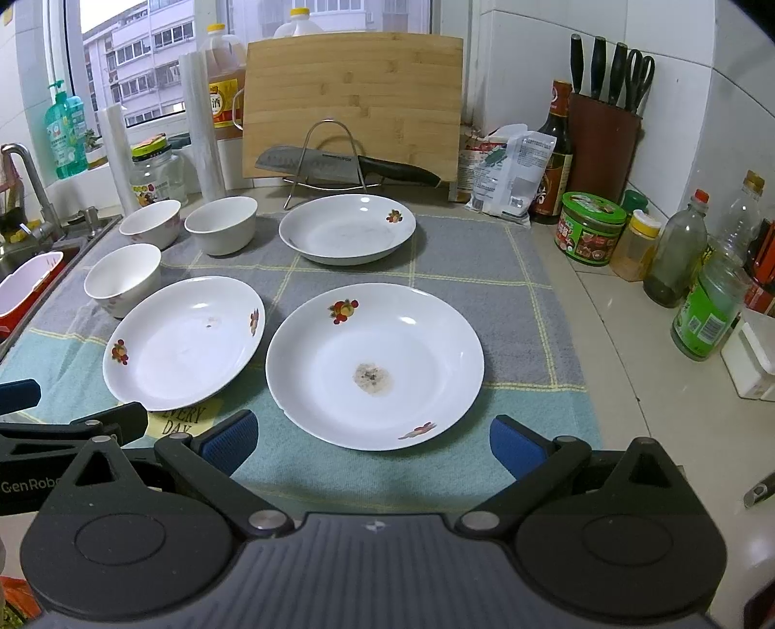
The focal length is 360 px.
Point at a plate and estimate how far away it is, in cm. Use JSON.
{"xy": [369, 366], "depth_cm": 32.3}
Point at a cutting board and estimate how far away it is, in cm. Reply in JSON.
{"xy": [394, 88], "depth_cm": 46.5}
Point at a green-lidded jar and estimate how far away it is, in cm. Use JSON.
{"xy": [590, 226], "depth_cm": 41.8}
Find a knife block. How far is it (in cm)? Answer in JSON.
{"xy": [604, 132], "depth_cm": 41.2}
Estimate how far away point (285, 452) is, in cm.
26.6
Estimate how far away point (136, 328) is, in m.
0.337
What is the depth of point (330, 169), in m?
0.523
